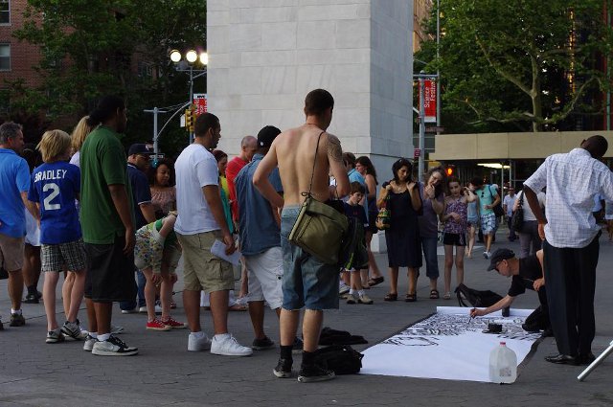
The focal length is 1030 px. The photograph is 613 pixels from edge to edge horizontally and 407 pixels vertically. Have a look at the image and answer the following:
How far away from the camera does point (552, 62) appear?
162 feet

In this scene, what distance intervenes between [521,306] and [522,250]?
3099mm

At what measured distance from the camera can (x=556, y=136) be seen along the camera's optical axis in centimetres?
4591

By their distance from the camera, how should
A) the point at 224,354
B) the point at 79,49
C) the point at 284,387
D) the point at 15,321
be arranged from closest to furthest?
the point at 284,387
the point at 224,354
the point at 15,321
the point at 79,49

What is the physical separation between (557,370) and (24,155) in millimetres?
8428

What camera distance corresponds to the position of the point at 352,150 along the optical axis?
21.0 m

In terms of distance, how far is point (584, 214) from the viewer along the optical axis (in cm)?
835

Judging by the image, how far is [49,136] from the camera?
969 cm

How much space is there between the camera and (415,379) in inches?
303

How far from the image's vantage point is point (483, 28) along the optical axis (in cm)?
4906

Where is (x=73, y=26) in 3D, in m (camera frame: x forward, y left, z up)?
(56.25, 12.72, 9.66)

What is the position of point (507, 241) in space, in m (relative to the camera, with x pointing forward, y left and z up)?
(31.41, -6.11, -1.17)

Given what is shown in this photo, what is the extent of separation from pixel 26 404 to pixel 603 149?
5020 millimetres

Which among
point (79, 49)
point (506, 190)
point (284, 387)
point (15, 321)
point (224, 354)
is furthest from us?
point (79, 49)

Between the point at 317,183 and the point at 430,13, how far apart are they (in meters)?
60.2

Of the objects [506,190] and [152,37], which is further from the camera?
[152,37]

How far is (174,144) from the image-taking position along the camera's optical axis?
198 feet

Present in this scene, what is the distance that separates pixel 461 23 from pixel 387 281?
1389 inches

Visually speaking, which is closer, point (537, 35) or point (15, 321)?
point (15, 321)

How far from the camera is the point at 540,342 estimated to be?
947 centimetres

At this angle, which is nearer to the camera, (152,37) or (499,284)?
(499,284)

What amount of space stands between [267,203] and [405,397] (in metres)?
2.56

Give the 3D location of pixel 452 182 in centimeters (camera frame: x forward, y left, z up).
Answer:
(1516, -215, 31)
